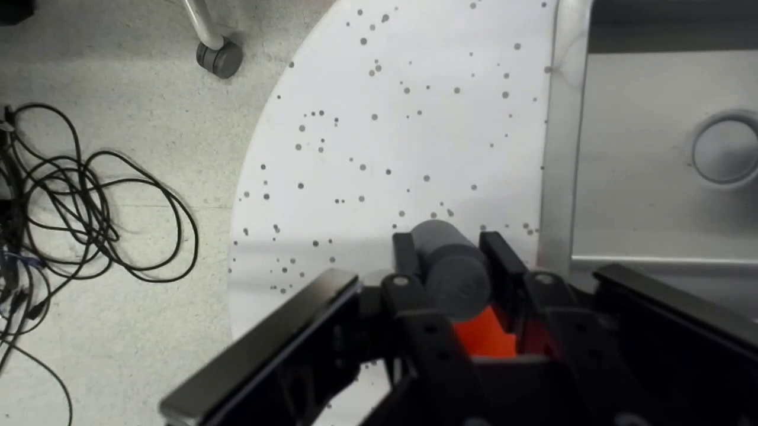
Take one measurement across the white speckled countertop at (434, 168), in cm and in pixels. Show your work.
True size ≈ 14.8 cm
Opposite edges: (243, 168), (540, 168)
Size in the image = 540 - 243 = 297 px
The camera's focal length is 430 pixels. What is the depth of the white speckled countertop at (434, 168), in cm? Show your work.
Distance from the camera = focal length × true size / size in the image = 430 × 14.8 / 297 = 21.4 cm
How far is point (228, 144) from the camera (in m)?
0.786
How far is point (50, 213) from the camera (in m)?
0.840
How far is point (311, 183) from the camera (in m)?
0.222
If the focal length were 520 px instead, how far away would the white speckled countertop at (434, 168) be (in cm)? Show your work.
Distance from the camera = focal length × true size / size in the image = 520 × 14.8 / 297 = 25.9 cm
